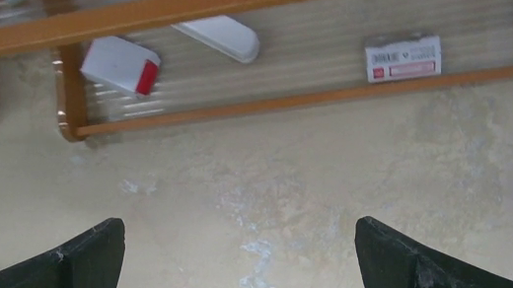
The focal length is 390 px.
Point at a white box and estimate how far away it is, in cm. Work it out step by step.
Pixel: (120, 66)
Edges: (87, 52), (156, 76)
Size in the image = √((156 − 87)² + (76 − 52)²) = 73 px
Real size ≈ 7.9 cm
Distance from the camera = focal length × real size ÷ size in the image = 390 × 7.9 ÷ 73 = 42.2 cm
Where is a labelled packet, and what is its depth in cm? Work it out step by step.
Pixel: (403, 57)
Edges: (366, 60), (440, 52)
Size in the image = √((440 − 366)² + (60 − 52)²) = 74 px
Real size ≈ 6.8 cm
Distance from the camera = focal length × real size ÷ size in the image = 390 × 6.8 ÷ 74 = 35.8 cm
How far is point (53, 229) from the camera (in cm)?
44.3
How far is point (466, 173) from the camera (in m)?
0.378
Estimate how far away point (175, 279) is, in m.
0.418
